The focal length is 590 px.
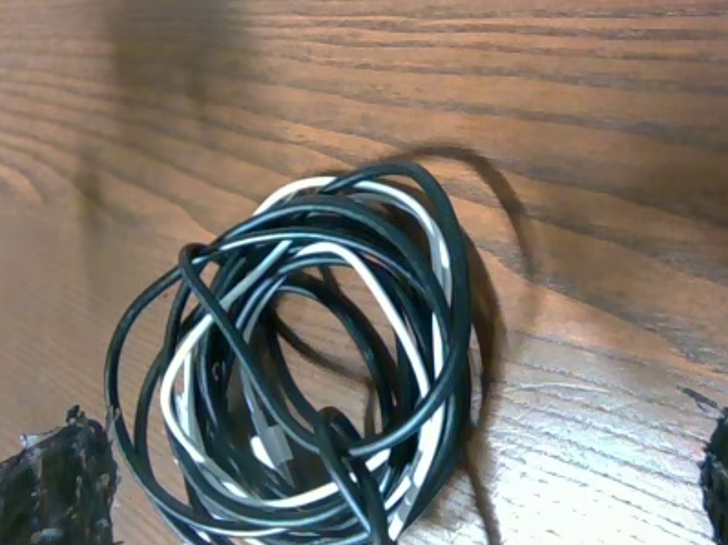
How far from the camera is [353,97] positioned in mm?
214

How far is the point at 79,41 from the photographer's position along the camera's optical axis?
0.341m

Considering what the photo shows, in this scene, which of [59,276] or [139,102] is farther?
[59,276]

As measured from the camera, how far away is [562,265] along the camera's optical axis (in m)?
0.162

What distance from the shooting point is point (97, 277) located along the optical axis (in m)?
0.304

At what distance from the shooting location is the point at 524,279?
16.9 cm

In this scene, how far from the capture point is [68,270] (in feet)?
1.055

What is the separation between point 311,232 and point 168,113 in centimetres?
13.3

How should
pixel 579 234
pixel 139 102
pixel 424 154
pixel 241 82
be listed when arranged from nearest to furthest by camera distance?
pixel 579 234 < pixel 424 154 < pixel 241 82 < pixel 139 102

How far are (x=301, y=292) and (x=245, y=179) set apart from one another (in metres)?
0.062

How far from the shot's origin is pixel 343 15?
0.221 m

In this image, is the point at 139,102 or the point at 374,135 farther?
the point at 139,102

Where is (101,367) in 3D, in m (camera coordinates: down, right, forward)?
(0.045, -0.126, 0.293)

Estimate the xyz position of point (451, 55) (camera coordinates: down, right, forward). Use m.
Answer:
(-0.071, 0.029, 0.190)

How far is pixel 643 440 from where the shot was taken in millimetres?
146

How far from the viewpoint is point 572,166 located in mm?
163

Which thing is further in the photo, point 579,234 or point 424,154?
point 424,154

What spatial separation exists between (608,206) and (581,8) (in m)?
0.060

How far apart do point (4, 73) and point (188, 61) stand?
7.80 inches

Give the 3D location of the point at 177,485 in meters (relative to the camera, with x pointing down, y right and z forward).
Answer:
(0.088, -0.076, 0.251)

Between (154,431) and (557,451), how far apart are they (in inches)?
7.03

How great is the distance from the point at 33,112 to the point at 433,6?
280 mm

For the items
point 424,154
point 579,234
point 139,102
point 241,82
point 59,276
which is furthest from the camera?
point 59,276
